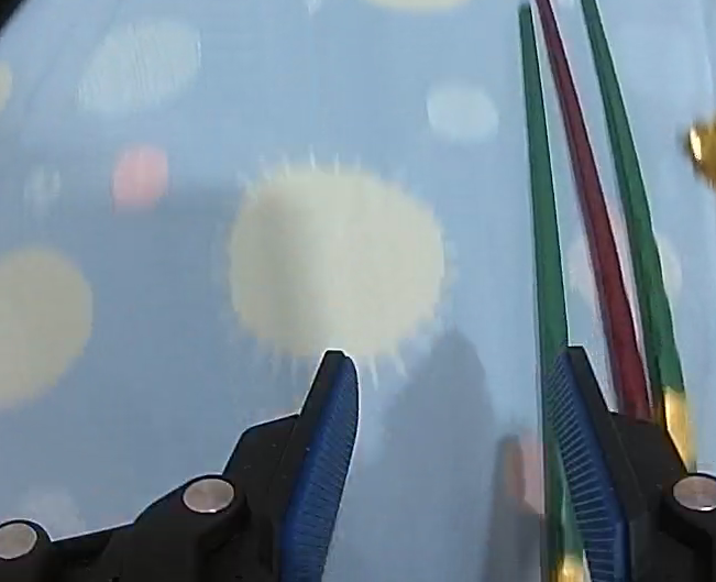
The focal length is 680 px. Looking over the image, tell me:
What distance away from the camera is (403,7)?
0.242m

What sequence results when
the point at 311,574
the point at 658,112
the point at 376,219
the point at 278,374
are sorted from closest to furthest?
the point at 311,574, the point at 278,374, the point at 376,219, the point at 658,112

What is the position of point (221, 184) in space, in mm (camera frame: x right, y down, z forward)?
(-41, -31, 200)

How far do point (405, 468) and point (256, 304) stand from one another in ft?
0.191

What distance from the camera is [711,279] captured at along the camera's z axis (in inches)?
7.11

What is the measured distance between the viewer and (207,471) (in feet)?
0.520

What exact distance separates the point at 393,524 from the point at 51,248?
0.411 feet

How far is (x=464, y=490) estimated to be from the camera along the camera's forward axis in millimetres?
155

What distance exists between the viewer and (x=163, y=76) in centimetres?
22.4

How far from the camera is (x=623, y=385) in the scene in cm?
16.5

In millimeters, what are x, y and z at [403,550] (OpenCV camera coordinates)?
(9, 60, 149)

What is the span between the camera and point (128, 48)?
0.760 ft

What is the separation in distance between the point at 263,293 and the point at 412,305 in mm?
40

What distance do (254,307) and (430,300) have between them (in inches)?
1.85

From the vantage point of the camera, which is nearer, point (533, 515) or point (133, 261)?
point (533, 515)

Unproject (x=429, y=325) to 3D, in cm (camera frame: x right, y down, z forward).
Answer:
(1.9, 0.9, 17.7)

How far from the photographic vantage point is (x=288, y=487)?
8.8cm

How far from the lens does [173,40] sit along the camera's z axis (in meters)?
0.234

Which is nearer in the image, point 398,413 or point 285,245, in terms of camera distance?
point 398,413

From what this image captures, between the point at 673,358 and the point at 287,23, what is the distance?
17.7 cm

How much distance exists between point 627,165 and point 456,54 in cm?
7.3

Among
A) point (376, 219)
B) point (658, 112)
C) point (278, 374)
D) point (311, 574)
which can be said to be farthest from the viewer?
point (658, 112)

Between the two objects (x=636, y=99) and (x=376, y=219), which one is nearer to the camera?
(x=376, y=219)
